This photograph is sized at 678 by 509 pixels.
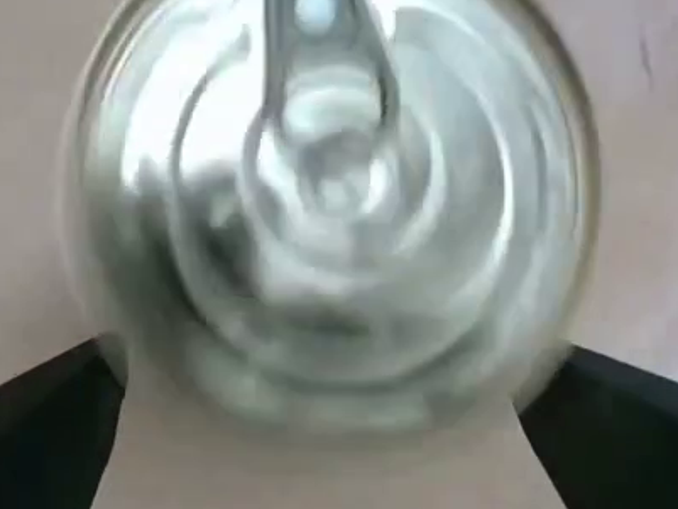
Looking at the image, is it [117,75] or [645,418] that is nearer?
[645,418]

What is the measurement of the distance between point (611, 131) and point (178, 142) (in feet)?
0.369

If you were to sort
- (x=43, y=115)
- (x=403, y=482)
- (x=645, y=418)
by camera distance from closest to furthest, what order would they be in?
1. (x=645, y=418)
2. (x=43, y=115)
3. (x=403, y=482)

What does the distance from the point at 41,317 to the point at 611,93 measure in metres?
0.152

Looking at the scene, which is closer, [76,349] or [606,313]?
[76,349]

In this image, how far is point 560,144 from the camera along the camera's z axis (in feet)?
0.492

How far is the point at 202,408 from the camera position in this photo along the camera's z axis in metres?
0.127

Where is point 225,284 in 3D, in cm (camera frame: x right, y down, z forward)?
(-2.6, 0.7, 12.3)

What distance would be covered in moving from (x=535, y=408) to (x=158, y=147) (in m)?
0.091

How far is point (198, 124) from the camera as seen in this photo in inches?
4.68

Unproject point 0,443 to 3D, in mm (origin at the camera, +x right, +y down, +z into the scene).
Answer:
(-40, 23, 60)

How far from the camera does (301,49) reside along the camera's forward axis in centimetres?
12.0

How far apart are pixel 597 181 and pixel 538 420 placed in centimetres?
7.9

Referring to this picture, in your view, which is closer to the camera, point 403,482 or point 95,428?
point 95,428

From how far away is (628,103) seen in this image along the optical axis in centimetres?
15.5

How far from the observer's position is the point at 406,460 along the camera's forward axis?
0.467ft

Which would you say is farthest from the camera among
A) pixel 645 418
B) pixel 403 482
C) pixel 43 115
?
pixel 403 482

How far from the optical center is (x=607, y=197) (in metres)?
0.154

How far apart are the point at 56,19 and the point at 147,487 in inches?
4.19

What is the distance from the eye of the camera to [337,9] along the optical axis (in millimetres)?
122

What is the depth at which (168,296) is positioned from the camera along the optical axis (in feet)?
0.397

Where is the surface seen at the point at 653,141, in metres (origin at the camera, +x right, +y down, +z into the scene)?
(0.083, -0.030, 0.158)
